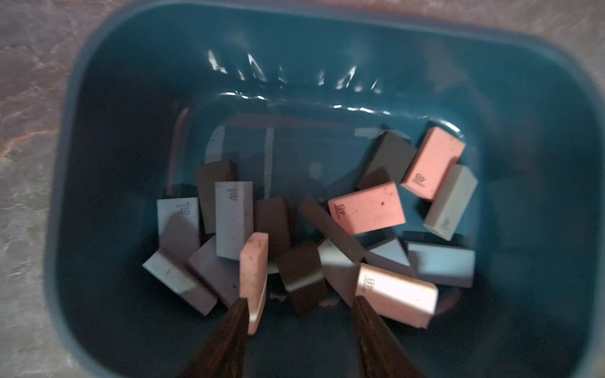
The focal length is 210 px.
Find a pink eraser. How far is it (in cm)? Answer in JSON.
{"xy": [255, 252], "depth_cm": 11.0}
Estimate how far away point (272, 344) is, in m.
0.116
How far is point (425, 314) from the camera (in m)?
0.125
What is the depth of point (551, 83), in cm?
10.2
